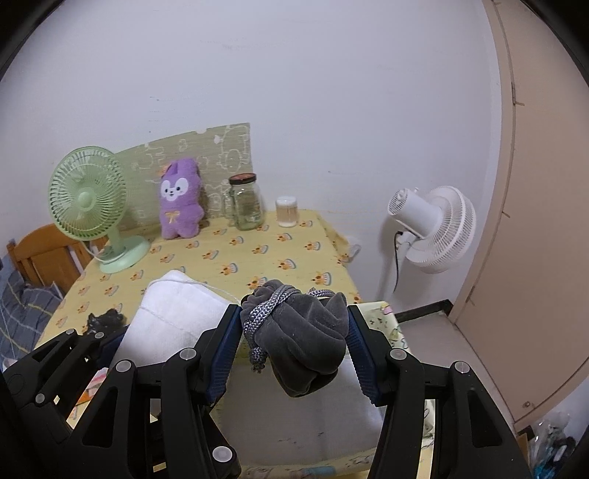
- Compute the depth of the open yellow fabric box @ (383,313) in camera coordinates.
- 0.211 m
- Is the spot at (392,157) set back farther from the camera than the spot at (416,349)?
- no
- Locate the small white cup with one point.
- (286,211)
- How far does the camera sit from the spot at (344,65)?
- 0.476 m
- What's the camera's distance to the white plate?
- I can't tell, because I don't see any white plate.
- Depth reading at the white floor fan?
- 0.562 m
- In terms of depth, which comes first from the camera: the grey drawstring pouch or the spot at (293,200)?
- the grey drawstring pouch
